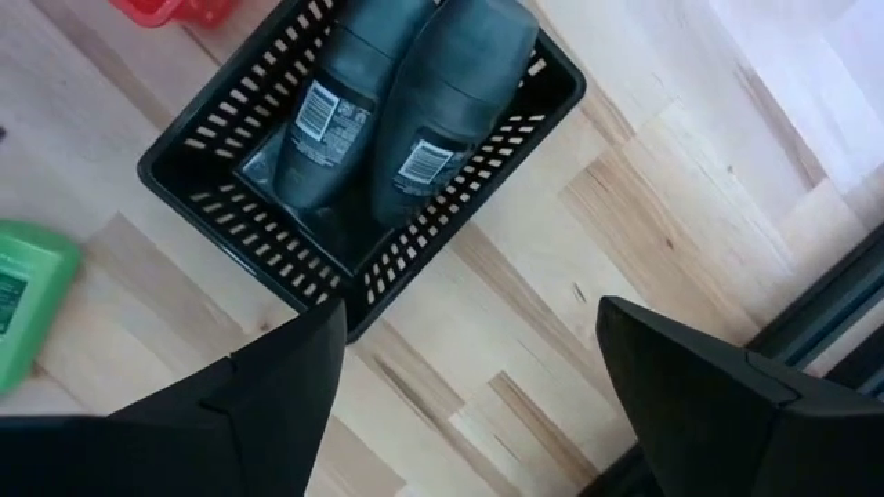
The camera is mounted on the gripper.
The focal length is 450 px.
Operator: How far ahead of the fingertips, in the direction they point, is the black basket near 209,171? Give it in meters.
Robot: Approximately 0.110 meters.
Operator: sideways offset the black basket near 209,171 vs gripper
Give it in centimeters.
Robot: 11.7 centimeters left.
